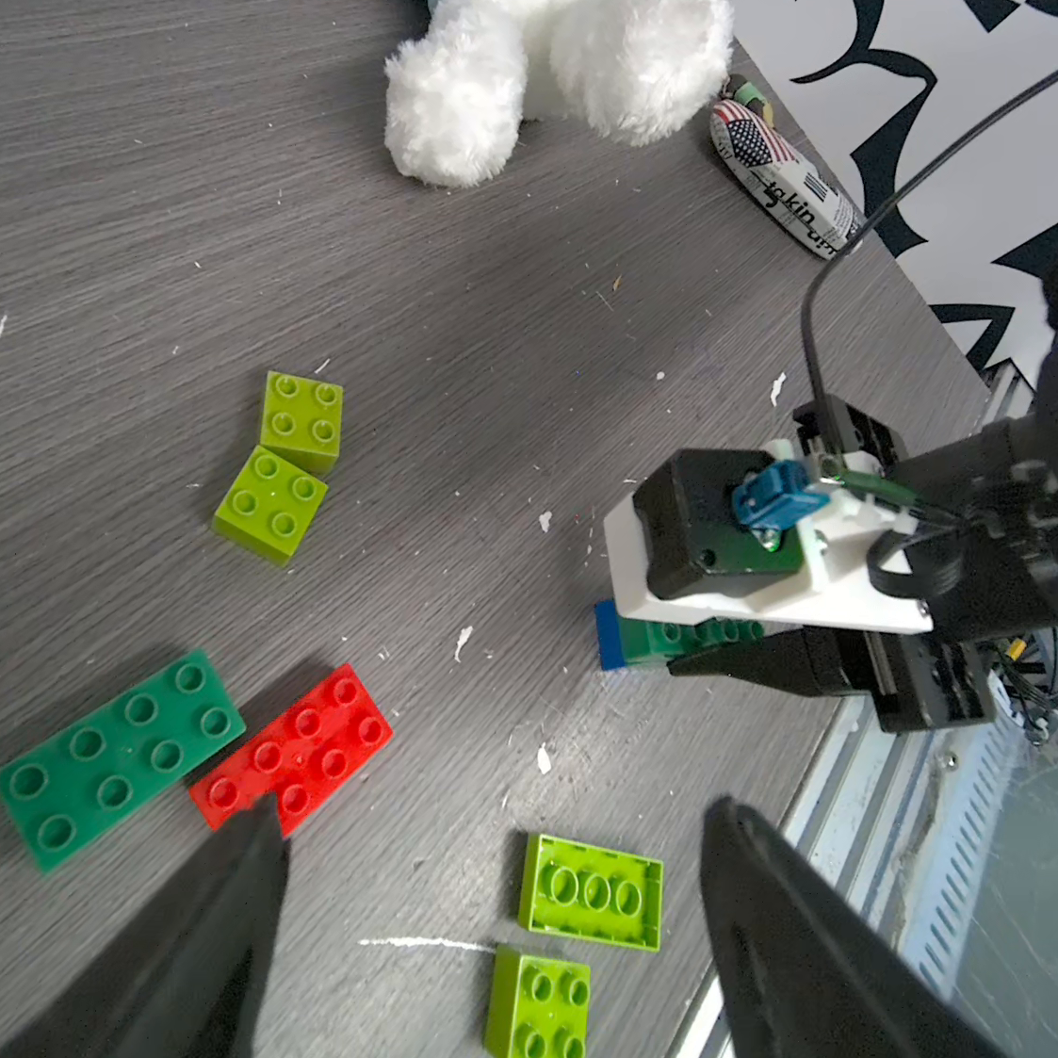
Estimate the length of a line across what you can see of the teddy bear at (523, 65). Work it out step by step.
Real size ≈ 16.1 cm
Edges: (386, 65), (727, 65)
Size in the image = 727 - 386 = 341 px
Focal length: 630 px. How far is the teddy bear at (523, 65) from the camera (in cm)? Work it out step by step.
Depth = focal length * real size / size in the image = 630 * 16.1 / 341 = 29.7 cm
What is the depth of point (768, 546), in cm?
15.8
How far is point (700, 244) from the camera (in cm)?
46.5
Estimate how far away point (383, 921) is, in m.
0.232
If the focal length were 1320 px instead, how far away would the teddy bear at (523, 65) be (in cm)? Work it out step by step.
Depth = focal length * real size / size in the image = 1320 * 16.1 / 341 = 62.3 cm
